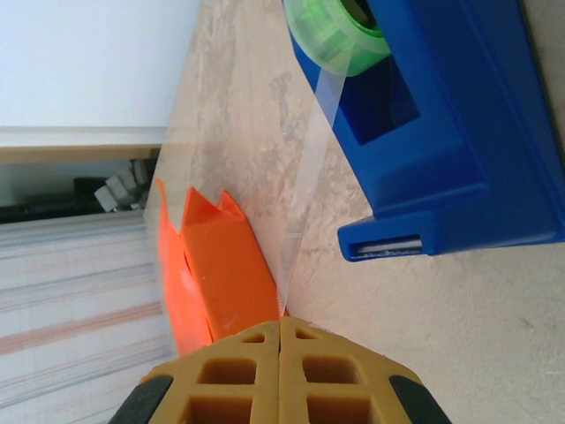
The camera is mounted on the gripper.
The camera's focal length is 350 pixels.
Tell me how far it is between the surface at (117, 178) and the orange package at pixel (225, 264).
2946 mm
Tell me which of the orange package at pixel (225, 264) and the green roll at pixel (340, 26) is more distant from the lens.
the orange package
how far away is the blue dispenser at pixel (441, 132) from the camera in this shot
108 mm
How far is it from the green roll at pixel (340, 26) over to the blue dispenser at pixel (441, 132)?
46 mm
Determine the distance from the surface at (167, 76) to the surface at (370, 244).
578 mm
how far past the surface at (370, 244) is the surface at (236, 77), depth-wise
227 mm
